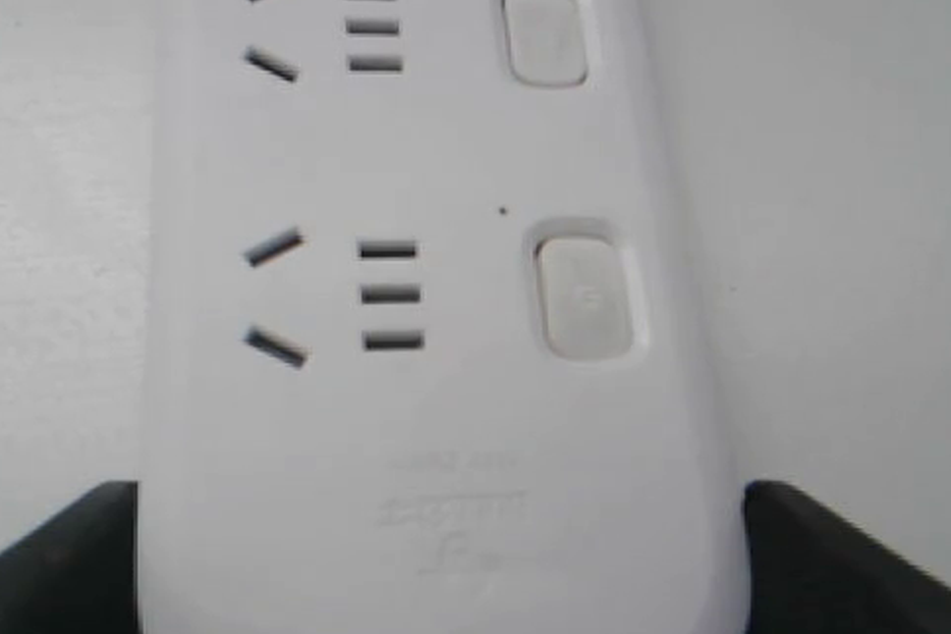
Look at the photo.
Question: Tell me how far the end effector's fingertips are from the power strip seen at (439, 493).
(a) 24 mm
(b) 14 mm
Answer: (b)

